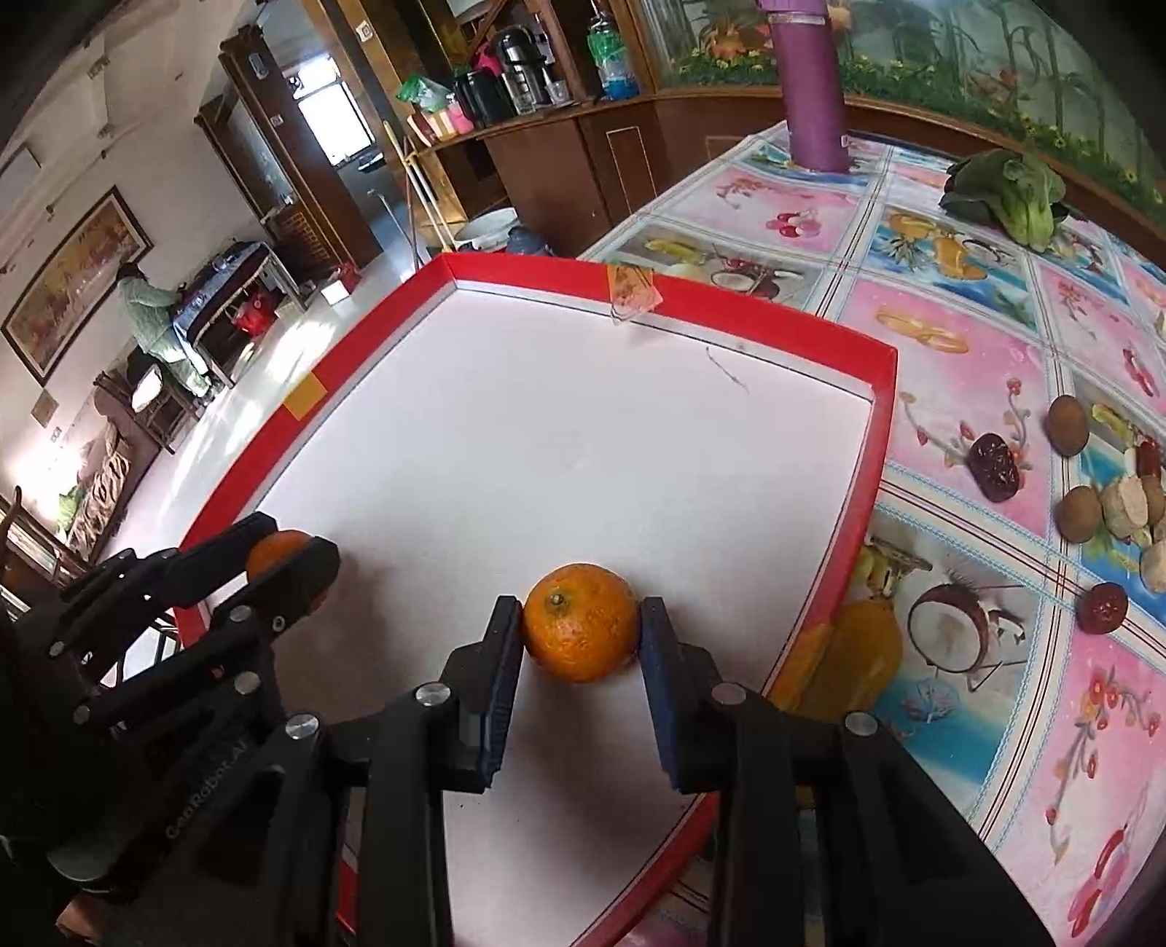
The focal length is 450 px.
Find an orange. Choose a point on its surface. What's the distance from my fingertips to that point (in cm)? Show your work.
Where the fingertips would meet: pixel (581, 616), depth ≈ 12.9 cm
Orange: pixel (581, 616), depth ≈ 10.5 cm
Forward = object depth − fingertip depth = 10.5 − 12.9 = -2.4 cm
Right of the fingertips ≈ 0.0 cm
Down from the fingertips ≈ -0.7 cm
Distance = √(forward² + right² + down²) = √((-2.4)² + 0.0² + (-0.7)²) = 2.5 cm
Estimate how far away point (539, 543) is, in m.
0.153
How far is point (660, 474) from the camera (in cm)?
15.7
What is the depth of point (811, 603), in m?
0.113
